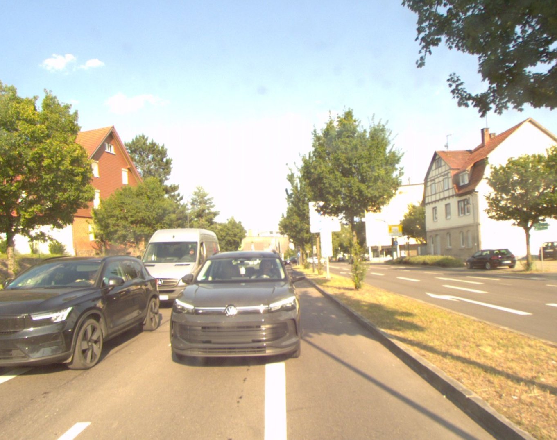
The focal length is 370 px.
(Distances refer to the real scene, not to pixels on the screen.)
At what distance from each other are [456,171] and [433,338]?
3505 cm

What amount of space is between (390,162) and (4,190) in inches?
554

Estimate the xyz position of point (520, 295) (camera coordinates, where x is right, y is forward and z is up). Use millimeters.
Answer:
(8155, 12552, -2594)

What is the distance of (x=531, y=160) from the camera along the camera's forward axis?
21751 millimetres

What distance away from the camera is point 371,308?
9.92 meters

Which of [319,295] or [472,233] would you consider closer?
[319,295]

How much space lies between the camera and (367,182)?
12.0m

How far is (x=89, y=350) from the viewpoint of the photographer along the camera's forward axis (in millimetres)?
5085

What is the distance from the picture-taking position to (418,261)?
124 feet

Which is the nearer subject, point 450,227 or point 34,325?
point 34,325

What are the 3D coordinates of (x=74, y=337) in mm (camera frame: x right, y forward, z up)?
(-2666, 4677, -1534)

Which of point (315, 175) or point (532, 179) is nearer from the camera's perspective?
point (315, 175)

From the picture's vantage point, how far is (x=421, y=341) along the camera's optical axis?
240 inches

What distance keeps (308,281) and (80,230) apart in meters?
22.6

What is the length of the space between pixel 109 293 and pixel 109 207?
20.0 metres

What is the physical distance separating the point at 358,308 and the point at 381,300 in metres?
1.91

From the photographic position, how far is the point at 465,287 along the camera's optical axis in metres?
15.7

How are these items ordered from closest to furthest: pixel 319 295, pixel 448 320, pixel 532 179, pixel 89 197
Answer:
pixel 448 320, pixel 319 295, pixel 89 197, pixel 532 179

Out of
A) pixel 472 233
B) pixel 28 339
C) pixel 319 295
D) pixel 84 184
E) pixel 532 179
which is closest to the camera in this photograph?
pixel 28 339

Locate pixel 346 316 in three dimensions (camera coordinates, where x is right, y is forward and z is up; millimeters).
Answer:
(1699, 9109, -2409)

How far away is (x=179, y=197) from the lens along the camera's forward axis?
44.1m

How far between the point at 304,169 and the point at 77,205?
11.1 m

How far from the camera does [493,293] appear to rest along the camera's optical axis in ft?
43.7
